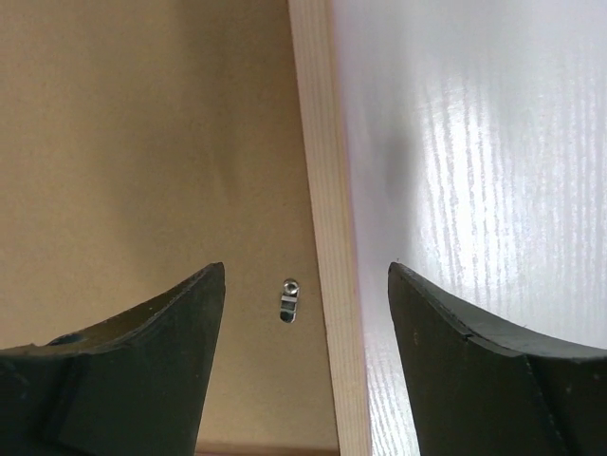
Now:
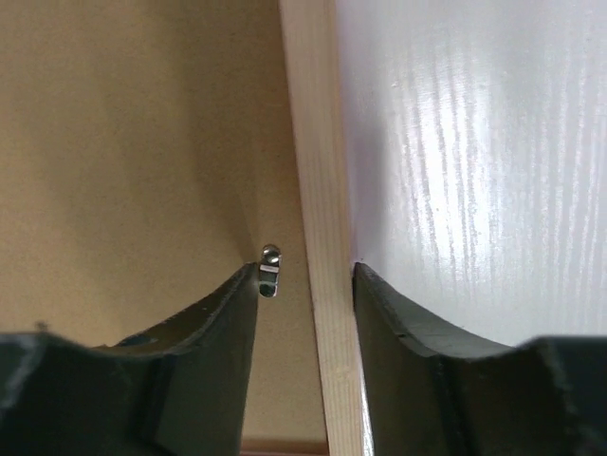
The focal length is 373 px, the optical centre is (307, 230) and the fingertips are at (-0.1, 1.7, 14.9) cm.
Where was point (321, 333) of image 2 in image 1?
[333, 353]
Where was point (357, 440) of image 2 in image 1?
[364, 447]
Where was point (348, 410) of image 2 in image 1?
[357, 421]
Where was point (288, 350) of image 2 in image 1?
[305, 367]
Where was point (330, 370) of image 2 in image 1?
[340, 385]
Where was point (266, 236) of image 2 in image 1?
[286, 271]
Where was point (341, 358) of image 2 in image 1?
[350, 375]
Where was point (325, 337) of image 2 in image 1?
[336, 357]
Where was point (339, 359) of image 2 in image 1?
[348, 376]
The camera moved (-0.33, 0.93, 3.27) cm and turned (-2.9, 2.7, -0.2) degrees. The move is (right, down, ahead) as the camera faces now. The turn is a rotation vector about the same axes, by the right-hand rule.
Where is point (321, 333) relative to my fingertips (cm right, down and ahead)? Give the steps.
In image 1: (333, 353)
Lens distortion: small
Corrected for the turn = (333, 353) rotated by (2.9, -2.7, 0.2) degrees = (315, 332)
Shift in x = 315 - 321 = -6 px, too small to triangulate
Estimated depth ≈ 15.2 cm
Right of the camera = (x - centre x) * depth / focal length = (321 - 307) * 15.2 / 373 = 0.6 cm
Down from the camera = (y - centre y) * depth / focal length = (333 - 230) * 15.2 / 373 = 4.2 cm
Offset = (right, down, depth) - fingertips = (0.6, 4.2, 15.2) - (-0.1, 1.7, 14.9) = (0.7, 2.5, 0.3) cm
Between the fingers? maybe
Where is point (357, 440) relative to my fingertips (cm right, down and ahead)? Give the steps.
In image 1: (364, 447)
Lens distortion: small, but the parallax is too slight for a reliable depth
Estimated depth ≈ 17.3 cm
Right of the camera = (x - centre x) * depth / focal length = (357 - 307) * 17.3 / 373 = 2.3 cm
Down from the camera = (y - centre y) * depth / focal length = (440 - 230) * 17.3 / 373 = 9.7 cm
Offset = (right, down, depth) - fingertips = (2.3, 9.7, 17.3) - (-0.1, 1.7, 14.9) = (2.4, 8.0, 2.4) cm
Between the fingers? no
